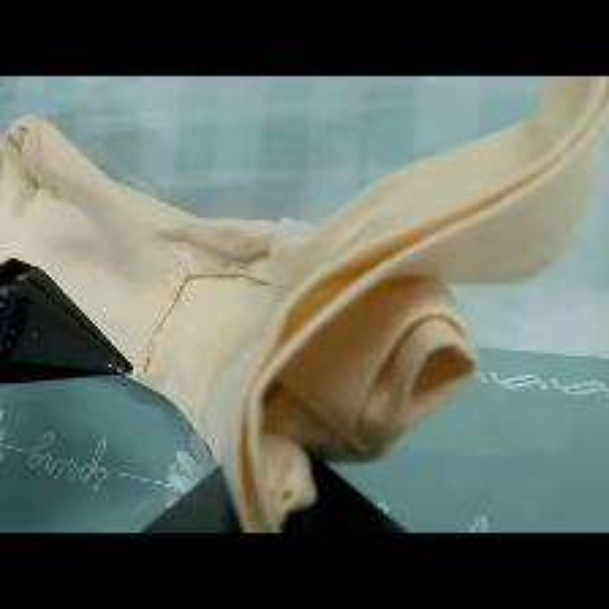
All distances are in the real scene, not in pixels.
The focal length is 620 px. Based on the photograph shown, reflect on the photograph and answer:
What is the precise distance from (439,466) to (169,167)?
0.312 m

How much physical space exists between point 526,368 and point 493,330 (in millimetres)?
30

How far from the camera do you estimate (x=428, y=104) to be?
41.0 cm

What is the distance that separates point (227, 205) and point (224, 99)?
8.3 cm

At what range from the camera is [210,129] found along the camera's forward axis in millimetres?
490

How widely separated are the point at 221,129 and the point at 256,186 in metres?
0.058

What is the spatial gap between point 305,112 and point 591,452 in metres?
0.294

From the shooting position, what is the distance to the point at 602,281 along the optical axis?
36.1 cm

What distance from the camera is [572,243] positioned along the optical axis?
14.54 inches

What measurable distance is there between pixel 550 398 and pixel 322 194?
0.665ft

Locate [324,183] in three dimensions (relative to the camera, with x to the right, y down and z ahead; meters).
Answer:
(0.043, -0.110, 0.443)

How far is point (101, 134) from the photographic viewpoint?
1.789 ft

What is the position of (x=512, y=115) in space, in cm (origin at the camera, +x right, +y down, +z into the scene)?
(15.3, -13.7, 38.5)

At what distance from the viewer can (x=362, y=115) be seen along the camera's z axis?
16.99 inches

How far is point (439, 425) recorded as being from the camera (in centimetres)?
40.6

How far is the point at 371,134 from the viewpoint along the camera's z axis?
428 mm

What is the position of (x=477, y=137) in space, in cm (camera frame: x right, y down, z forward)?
(13.5, -12.7, 39.5)

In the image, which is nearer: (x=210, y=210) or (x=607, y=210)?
(x=607, y=210)

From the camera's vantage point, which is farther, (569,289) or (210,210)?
(210,210)

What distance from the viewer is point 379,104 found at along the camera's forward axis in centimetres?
42.6
